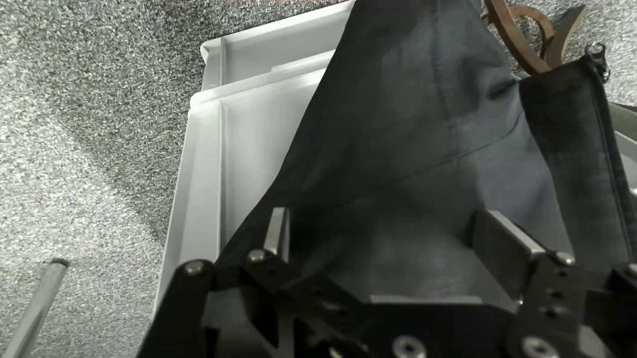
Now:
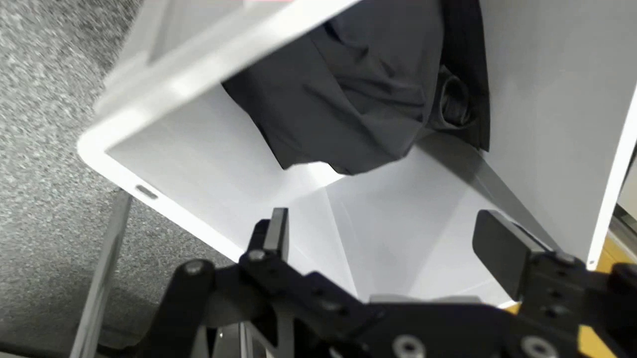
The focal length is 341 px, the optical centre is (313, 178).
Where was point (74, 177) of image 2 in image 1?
[1, 241]
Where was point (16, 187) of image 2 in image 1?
out of view
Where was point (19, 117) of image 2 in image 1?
out of view
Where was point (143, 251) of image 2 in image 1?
[56, 328]
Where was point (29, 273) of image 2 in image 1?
out of view
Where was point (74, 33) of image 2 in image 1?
[57, 104]
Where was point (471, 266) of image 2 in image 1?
out of view
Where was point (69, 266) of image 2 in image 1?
out of view
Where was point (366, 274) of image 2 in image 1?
out of view
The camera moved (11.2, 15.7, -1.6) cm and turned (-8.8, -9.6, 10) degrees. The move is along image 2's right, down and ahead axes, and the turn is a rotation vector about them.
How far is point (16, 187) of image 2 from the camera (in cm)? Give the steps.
Same point in image 1: out of view, so can't triangulate
Depth ≈ 108.6 cm
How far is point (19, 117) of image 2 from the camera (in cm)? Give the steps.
Same point in image 1: out of view, so can't triangulate
Depth ≈ 93.6 cm
